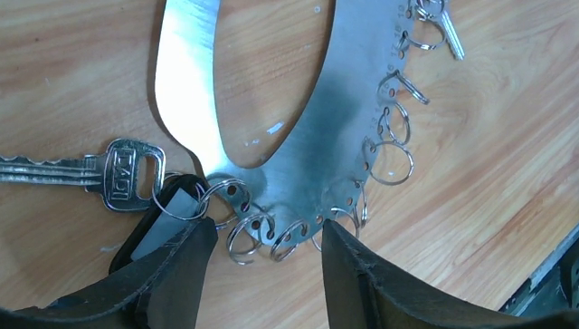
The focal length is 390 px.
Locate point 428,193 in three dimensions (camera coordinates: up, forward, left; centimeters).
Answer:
(-1.7, 23.4, -8.1)

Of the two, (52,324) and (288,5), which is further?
(288,5)

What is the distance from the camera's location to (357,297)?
89 mm

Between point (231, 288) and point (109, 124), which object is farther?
point (231, 288)

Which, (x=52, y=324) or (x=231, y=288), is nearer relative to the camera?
(x=52, y=324)

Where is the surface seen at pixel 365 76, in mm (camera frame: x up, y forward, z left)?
(40, 185, -35)

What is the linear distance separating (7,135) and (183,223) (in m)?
0.06

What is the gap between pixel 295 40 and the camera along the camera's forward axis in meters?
0.17

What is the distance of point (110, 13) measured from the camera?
4.85 inches

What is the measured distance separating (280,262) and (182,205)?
0.06 m

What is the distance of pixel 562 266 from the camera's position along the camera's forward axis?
0.36m

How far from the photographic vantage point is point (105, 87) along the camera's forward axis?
0.12 m

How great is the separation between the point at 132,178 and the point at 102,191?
0.01m

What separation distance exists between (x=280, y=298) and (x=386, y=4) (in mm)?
146

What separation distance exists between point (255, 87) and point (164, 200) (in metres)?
0.06

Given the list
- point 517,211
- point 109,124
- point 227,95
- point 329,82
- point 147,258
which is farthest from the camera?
point 517,211

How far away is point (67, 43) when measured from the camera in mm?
117

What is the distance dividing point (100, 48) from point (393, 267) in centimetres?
11.1

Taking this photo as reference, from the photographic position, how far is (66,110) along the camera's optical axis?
11.9 cm

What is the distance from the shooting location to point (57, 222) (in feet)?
0.40

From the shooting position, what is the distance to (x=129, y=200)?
13.0cm

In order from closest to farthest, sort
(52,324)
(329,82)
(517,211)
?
1. (52,324)
2. (329,82)
3. (517,211)

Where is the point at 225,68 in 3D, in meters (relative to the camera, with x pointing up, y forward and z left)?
(0.036, 0.149, 0.024)
